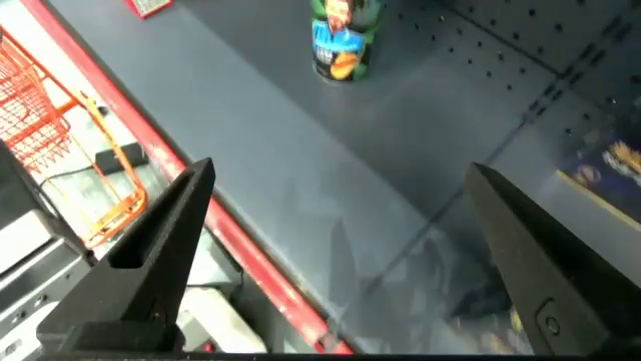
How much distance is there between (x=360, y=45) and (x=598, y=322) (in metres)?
0.299

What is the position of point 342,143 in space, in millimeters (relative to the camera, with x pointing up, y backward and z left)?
(39, -348, -24)

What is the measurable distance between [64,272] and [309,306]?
0.334 m

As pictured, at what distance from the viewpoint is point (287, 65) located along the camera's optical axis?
38.3cm

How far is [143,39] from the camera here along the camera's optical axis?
39.2 centimetres

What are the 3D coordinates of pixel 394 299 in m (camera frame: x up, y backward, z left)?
(-0.106, -0.290, -0.066)

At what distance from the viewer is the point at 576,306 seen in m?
0.070

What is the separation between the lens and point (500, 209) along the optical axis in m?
0.099

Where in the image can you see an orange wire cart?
[40, 110]

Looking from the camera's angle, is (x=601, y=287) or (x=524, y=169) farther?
(x=524, y=169)

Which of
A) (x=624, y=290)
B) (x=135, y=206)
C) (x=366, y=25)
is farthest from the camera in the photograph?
(x=135, y=206)

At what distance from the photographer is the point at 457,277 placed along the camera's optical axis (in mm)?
296

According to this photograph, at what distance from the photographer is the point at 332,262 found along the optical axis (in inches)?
11.89

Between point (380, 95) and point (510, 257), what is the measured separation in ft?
0.976

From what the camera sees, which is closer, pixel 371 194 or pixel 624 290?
pixel 624 290

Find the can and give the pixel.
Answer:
(346, 34)

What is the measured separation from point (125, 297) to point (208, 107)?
0.320 m

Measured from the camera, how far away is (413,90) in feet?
1.208

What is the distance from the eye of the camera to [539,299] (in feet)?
0.271
